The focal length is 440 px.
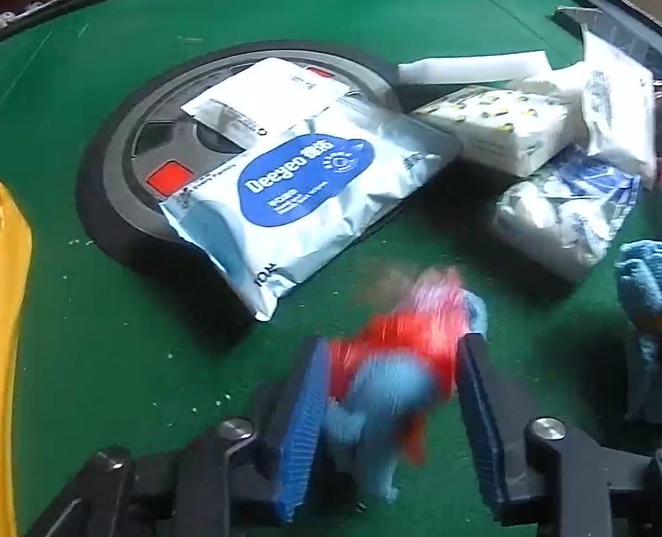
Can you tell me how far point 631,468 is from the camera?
0.063 m

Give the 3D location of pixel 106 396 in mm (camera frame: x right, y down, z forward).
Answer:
(-95, 54, 161)

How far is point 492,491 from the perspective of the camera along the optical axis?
0.068 m

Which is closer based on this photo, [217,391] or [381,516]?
[381,516]

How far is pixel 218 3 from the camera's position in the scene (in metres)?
0.394

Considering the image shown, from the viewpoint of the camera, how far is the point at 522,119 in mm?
176

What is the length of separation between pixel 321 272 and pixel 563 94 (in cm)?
15.1

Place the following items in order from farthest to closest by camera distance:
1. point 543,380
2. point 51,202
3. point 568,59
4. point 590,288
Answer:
point 568,59 → point 51,202 → point 590,288 → point 543,380

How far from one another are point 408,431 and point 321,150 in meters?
0.136

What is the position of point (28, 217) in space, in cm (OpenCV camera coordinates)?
(-18.9, -2.7, 22.4)

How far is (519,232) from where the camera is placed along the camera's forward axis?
17.5 centimetres

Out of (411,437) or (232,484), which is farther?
(411,437)

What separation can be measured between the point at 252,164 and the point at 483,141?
4.28 inches

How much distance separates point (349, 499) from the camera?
136 mm

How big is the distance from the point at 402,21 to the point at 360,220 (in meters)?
0.252

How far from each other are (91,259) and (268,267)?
10.6cm

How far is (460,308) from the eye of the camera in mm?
136

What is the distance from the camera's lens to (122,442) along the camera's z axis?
150mm

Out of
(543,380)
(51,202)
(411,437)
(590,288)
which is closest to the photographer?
(411,437)

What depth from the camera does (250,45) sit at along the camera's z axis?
32.2 centimetres

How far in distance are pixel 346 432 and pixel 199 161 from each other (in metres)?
0.175

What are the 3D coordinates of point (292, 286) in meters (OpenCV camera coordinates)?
(-0.015, 0.007, 0.176)

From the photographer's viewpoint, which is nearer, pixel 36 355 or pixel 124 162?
pixel 36 355
